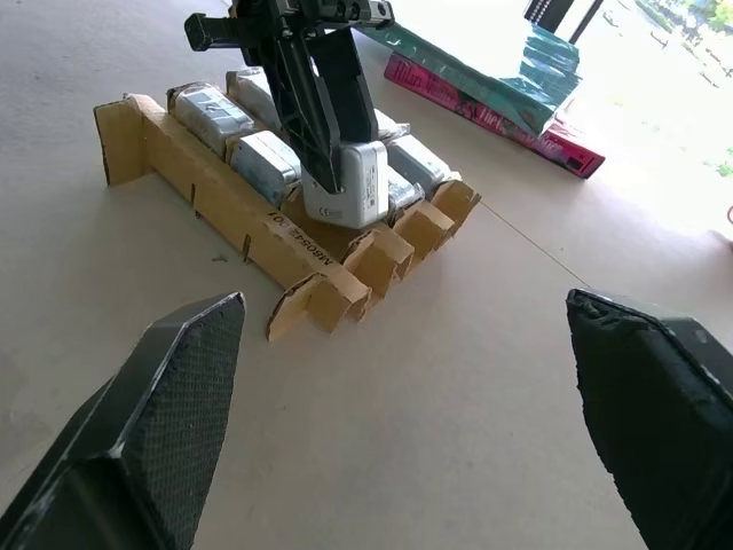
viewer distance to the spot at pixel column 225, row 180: 10 in
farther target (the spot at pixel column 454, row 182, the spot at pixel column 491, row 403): the spot at pixel column 454, row 182
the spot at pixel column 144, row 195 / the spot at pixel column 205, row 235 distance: 2 in
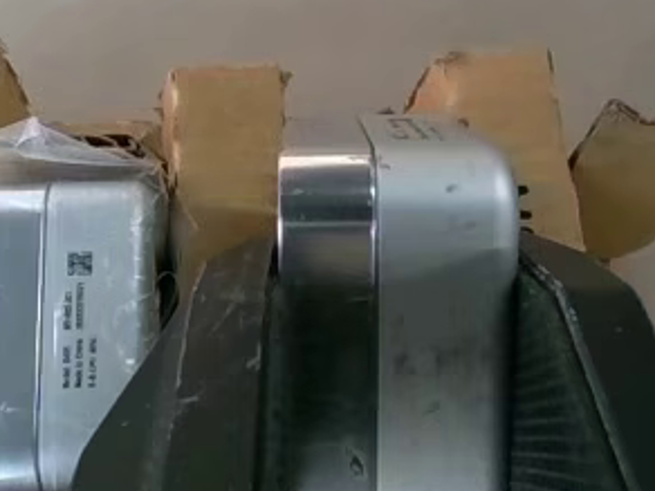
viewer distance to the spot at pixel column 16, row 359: 4 in
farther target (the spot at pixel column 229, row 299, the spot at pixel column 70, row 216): the spot at pixel column 70, row 216
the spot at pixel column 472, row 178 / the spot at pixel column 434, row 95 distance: 3 in
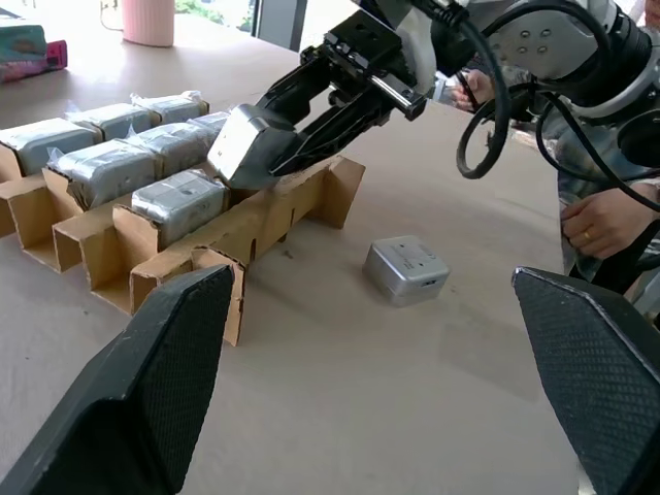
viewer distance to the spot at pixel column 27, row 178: 8 in
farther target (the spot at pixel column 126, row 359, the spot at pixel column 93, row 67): the spot at pixel column 93, row 67
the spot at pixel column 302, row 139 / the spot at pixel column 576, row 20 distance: 7 in
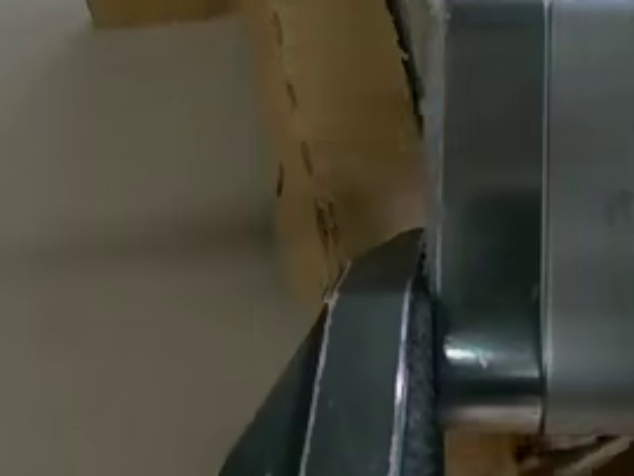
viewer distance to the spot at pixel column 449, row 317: 3 in
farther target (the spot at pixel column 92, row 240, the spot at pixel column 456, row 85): the spot at pixel column 92, row 240
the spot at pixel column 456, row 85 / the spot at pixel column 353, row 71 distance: 2 in
